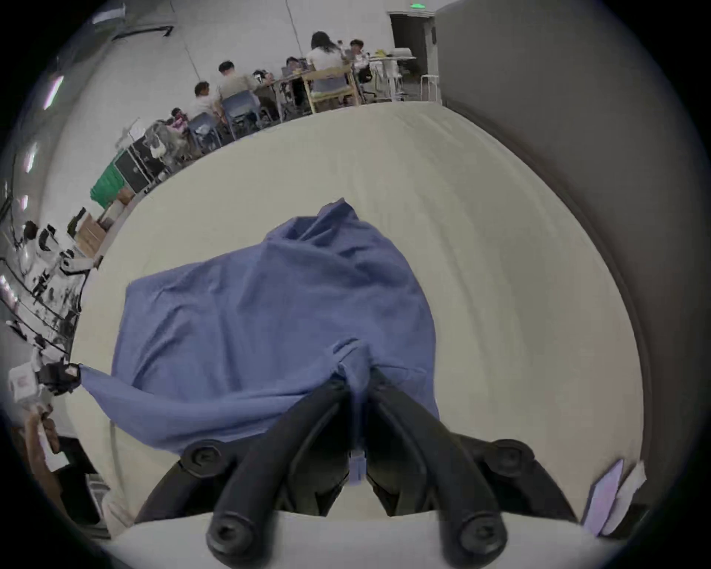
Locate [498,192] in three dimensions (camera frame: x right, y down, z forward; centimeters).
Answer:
(26.6, -17.1, 30.8)

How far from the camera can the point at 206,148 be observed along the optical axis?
106.31 inches

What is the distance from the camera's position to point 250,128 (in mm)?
2558

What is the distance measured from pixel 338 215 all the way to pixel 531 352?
0.309 m

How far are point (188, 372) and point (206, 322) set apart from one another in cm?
6.2

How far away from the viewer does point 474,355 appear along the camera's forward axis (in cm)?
19.0

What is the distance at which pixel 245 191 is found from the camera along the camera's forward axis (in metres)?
0.440

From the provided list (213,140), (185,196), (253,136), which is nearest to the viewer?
(185,196)

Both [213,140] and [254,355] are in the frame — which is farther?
[213,140]

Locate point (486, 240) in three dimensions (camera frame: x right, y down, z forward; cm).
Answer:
(18.6, -6.4, 25.9)

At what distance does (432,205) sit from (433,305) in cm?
17.5

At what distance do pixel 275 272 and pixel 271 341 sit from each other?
7.0cm

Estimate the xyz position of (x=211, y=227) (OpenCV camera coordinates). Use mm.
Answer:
(-319, -128, 388)

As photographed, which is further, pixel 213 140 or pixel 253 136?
pixel 213 140

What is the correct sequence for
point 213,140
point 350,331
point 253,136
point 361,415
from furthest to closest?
point 213,140
point 253,136
point 350,331
point 361,415

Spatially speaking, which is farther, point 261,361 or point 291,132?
point 291,132

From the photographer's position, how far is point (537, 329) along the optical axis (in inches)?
7.31

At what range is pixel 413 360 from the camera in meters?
0.196

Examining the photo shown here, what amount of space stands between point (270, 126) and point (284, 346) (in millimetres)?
3596

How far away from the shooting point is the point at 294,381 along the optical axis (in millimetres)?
152

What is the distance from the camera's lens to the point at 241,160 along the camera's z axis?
58.4 centimetres

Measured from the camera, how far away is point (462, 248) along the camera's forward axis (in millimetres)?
259

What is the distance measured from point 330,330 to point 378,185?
28.7 centimetres
